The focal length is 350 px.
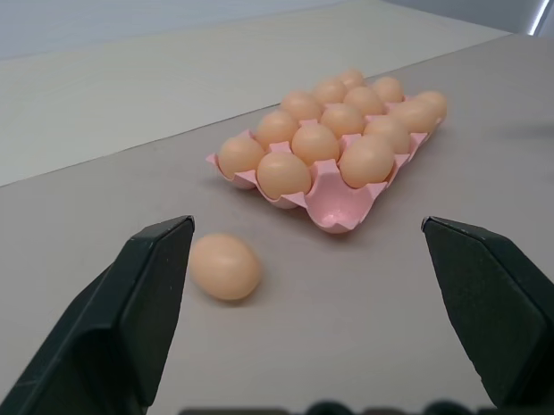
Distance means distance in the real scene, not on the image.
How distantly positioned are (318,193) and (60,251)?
0.19 m

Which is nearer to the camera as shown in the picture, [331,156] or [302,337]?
[302,337]

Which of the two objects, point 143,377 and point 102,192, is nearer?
point 143,377

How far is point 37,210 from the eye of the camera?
0.27 m

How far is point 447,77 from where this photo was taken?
0.50 m

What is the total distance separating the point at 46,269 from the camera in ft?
0.73

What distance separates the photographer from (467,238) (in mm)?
82

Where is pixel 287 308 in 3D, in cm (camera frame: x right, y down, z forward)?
(0.6, 5.9, 20.6)

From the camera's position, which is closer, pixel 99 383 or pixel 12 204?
pixel 99 383

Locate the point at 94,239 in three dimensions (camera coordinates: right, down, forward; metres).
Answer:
(-0.129, 0.023, 0.246)

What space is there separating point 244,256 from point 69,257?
123mm

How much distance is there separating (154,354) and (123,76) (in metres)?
0.50

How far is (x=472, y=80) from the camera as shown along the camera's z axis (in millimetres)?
489

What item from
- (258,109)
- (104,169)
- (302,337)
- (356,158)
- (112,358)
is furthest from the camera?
(258,109)

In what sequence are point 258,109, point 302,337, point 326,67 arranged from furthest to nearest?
point 326,67
point 258,109
point 302,337

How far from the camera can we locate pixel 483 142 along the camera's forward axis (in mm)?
362

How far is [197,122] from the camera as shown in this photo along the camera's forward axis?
0.38 meters

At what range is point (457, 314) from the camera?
8.6 centimetres

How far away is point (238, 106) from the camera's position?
414 mm

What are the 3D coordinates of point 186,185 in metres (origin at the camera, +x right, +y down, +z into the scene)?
(-0.076, -0.019, 0.296)

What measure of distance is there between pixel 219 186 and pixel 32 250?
5.53 inches

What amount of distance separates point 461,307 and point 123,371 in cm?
7.6

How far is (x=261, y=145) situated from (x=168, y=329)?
0.22 m
